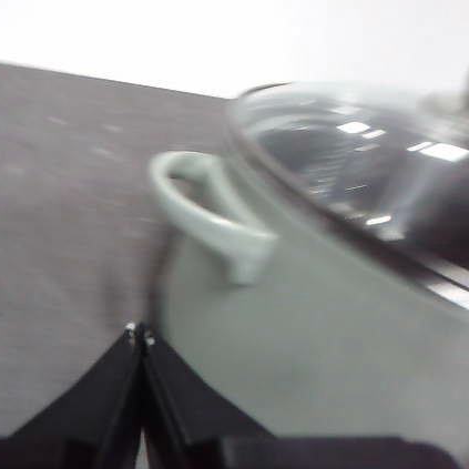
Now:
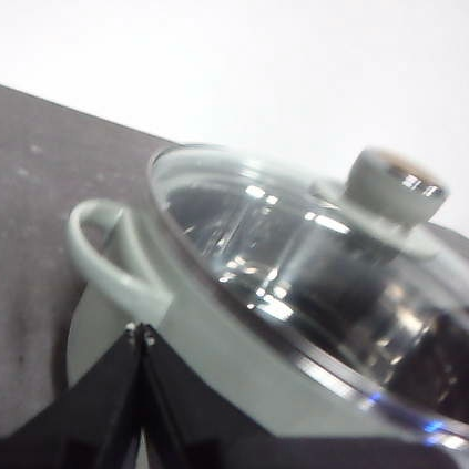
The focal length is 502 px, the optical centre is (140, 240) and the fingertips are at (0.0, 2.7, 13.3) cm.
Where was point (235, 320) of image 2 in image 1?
[351, 249]
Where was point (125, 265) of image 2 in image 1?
[217, 212]
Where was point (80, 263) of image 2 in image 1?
[168, 210]
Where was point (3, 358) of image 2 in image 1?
[99, 325]
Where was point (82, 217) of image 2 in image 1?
[166, 168]
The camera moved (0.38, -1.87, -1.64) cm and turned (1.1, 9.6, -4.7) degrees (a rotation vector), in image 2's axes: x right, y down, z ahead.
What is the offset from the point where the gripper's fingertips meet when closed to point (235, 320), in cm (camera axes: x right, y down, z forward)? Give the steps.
In image 1: (351, 249)
Lens distortion: small
Without the rotation = (351, 249) rotated by (-1.1, -9.6, 4.7) degrees = (256, 271)
Disparity in y = 271 - 320 = -49 px
Pixels from centre = 271 - 240 = 31 px
Depth = (focal length * move down - pixels from centre * move ahead) / disparity = (502 * (-1.87) - 31 * (-1.64)) / (-49) = (-938.74 - (-50.84)) / (-49) = -887.9 / (-49) = 18.1 cm
Right of the camera = (x - centre x) * depth / focal length = (235 - 140) * 18.1 / 502 = 3.4 cm
Down from the camera = (y - centre y) * depth / focal length = (320 - 240) * 18.1 / 502 = 2.9 cm
From the fingertips = (right, down, depth) - fingertips = (3.4, 2.9, 18.1) - (0.0, 2.7, 13.3) = (3.4, 0.2, 4.8) cm
Between the fingers? no
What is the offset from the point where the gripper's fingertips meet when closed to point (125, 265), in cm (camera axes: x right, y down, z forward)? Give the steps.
In image 1: (217, 212)
Lens distortion: small
Without the rotation = (217, 212) rotated by (-1.1, -9.6, 4.7) degrees = (134, 225)
Disparity in y = 225 - 265 = -40 px
Pixels from centre = 225 - 240 = -15 px
Depth = (focal length * move down - pixels from centre * move ahead) / disparity = (502 * (-1.87) - (-15) * (-1.64)) / (-40) = (-938.74 - 24.6) / (-40) = -963.34 / (-40) = 24.1 cm
Right of the camera = (x - centre x) * depth / focal length = (125 - 140) * 24.1 / 502 = -0.7 cm
Down from the camera = (y - centre y) * depth / focal length = (265 - 240) * 24.1 / 502 = 1.2 cm
From the fingertips = (right, down, depth) - fingertips = (-0.7, 1.2, 24.1) - (0.0, 2.7, 13.3) = (-0.7, -1.5, 10.8) cm
Between the fingers? no
